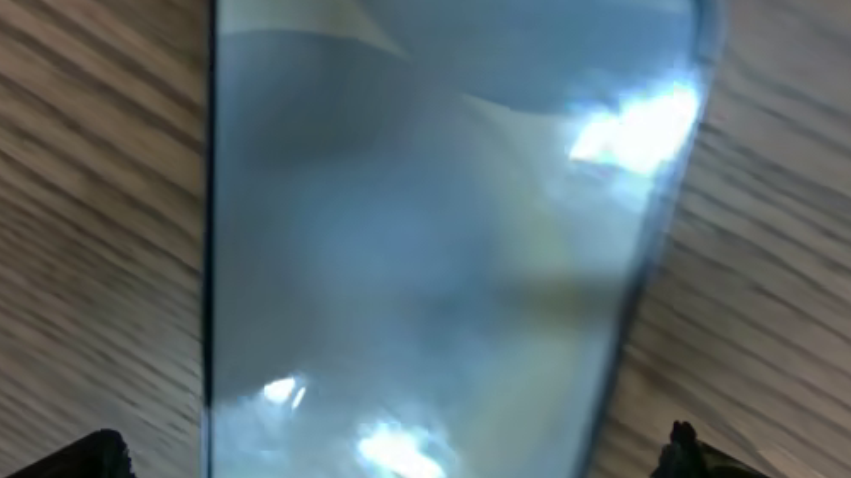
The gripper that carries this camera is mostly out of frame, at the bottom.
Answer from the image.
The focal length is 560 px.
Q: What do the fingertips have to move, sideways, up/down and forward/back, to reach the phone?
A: Right 0.7 cm, up 2.9 cm, forward 1.7 cm.
